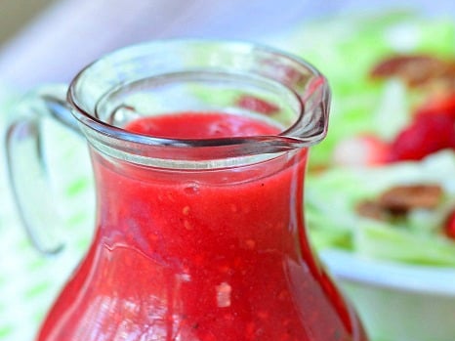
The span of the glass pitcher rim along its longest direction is 5.7 cm.
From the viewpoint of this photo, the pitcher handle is 35.3 cm away.
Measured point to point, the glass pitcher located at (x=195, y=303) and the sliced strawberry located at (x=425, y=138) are 21.6 cm apart.
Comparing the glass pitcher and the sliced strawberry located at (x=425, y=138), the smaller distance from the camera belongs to the glass pitcher.
